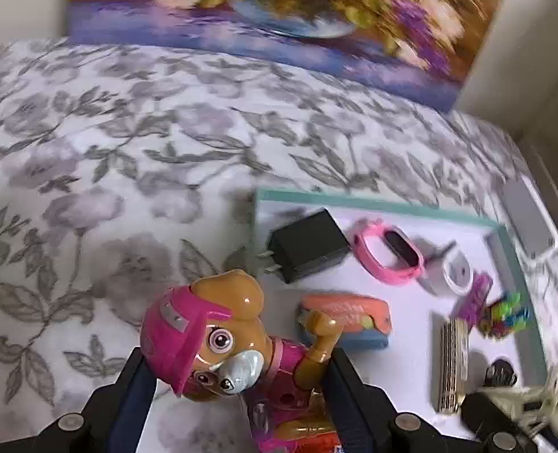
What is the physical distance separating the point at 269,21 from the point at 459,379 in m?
0.462

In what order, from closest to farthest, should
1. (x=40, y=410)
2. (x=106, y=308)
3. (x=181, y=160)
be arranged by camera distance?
(x=40, y=410), (x=106, y=308), (x=181, y=160)

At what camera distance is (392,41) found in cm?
43.3

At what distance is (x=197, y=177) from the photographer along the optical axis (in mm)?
306

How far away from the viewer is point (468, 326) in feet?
0.920

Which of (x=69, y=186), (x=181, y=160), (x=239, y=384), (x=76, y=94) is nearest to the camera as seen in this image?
(x=239, y=384)

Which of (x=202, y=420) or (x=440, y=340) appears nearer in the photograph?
(x=202, y=420)

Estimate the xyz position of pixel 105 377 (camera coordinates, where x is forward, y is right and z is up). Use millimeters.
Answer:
(198, -115, -100)

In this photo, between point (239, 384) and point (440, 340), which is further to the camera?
point (440, 340)

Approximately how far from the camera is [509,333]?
0.274 meters

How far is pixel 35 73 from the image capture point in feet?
1.162

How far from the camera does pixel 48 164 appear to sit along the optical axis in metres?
0.280

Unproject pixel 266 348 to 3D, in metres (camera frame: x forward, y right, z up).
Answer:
(0.103, -0.003, -0.037)

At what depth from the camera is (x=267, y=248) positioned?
11.06 inches

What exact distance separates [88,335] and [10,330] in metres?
0.065

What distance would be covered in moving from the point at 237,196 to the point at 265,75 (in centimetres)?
21.8

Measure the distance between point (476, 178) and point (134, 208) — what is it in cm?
43.5

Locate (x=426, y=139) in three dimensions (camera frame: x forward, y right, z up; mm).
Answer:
(448, 206, 124)

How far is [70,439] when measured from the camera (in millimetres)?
56

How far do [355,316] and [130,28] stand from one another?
46.1 centimetres

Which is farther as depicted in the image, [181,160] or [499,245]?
[499,245]

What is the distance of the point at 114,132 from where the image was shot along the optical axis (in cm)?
30.8

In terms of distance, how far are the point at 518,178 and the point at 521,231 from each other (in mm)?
74
